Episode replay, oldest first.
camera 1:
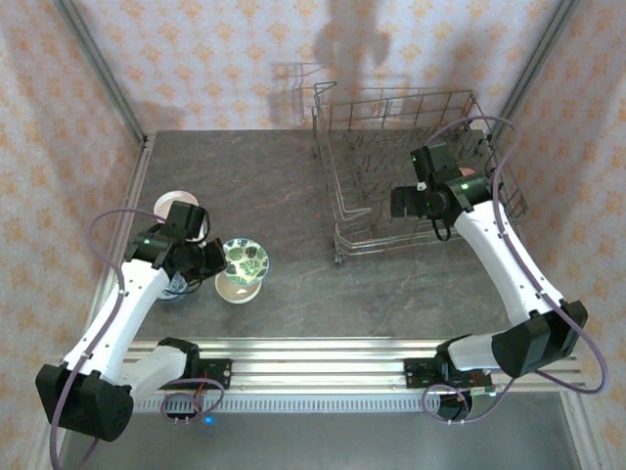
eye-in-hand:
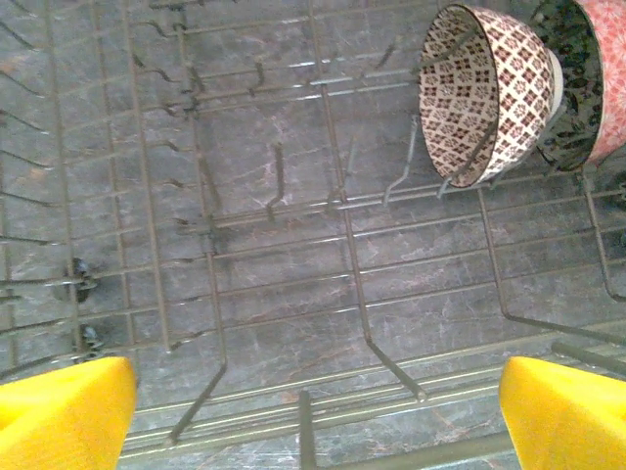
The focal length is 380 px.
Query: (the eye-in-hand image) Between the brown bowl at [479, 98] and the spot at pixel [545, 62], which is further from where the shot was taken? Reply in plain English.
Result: Depth comparison of the spot at pixel [545, 62] and the brown bowl at [479, 98]: the farther is the brown bowl at [479, 98].
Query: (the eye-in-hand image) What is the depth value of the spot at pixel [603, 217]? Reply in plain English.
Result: Looking through the camera, the spot at pixel [603, 217] is about 34.1 cm away.
